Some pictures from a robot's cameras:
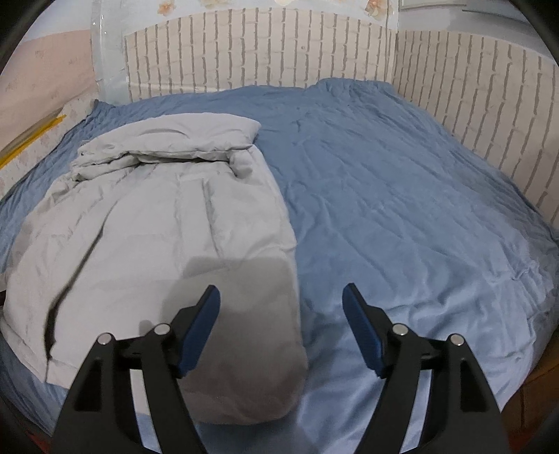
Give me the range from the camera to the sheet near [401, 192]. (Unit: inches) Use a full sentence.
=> The distance from the camera to the sheet near [401, 192] comes out to 14.7 inches.
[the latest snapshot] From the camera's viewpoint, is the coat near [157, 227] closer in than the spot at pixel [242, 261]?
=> no
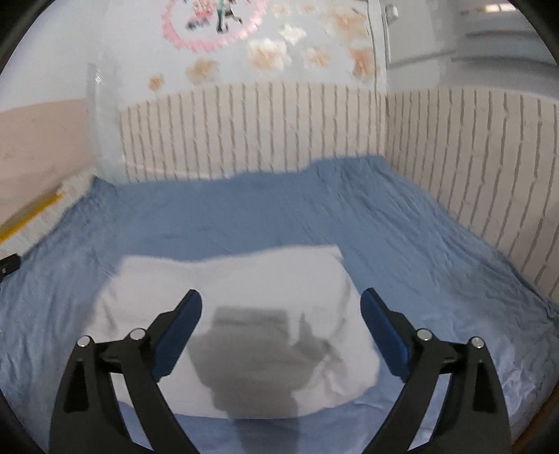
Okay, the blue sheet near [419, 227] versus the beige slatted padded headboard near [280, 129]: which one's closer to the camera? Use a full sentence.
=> Measured from the camera, the closer of the blue sheet near [419, 227] and the beige slatted padded headboard near [280, 129] is the blue sheet.
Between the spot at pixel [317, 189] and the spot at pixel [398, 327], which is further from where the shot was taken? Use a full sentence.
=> Seen from the camera, of the spot at pixel [398, 327] and the spot at pixel [317, 189] the further one is the spot at pixel [317, 189].
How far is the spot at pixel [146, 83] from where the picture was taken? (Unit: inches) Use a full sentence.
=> The distance from the camera to the spot at pixel [146, 83] is 38.0 inches.
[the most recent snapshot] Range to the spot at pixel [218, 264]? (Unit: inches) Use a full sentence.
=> Relative to the camera, the spot at pixel [218, 264] sits at a depth of 14.9 inches.
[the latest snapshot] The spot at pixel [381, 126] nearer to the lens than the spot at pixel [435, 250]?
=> no
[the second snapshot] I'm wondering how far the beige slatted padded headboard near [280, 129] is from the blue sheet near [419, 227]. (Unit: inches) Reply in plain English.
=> Straight-line distance, the blue sheet near [419, 227] to the beige slatted padded headboard near [280, 129]: 38.5 inches.
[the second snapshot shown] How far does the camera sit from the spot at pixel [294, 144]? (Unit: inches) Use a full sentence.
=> Looking through the camera, the spot at pixel [294, 144] is about 51.3 inches away.
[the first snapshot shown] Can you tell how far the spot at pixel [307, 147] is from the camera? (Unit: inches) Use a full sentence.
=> The distance from the camera to the spot at pixel [307, 147] comes out to 19.3 inches.
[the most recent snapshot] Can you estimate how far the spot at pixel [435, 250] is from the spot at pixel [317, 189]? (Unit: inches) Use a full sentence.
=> The spot at pixel [317, 189] and the spot at pixel [435, 250] sit about 25.5 inches from each other.
